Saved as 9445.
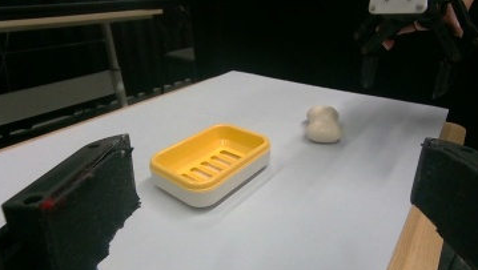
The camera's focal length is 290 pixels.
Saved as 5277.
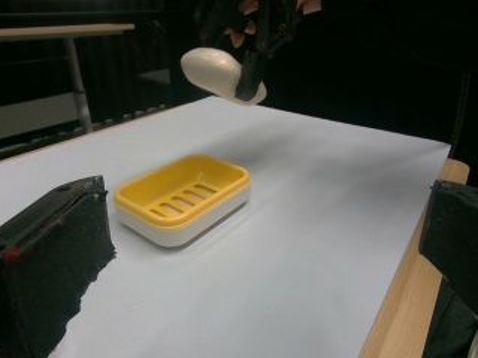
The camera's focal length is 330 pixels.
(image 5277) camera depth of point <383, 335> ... 9.5 inches.
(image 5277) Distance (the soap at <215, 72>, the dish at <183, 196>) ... 6.0 inches.
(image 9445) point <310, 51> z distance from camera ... 29.4 inches.
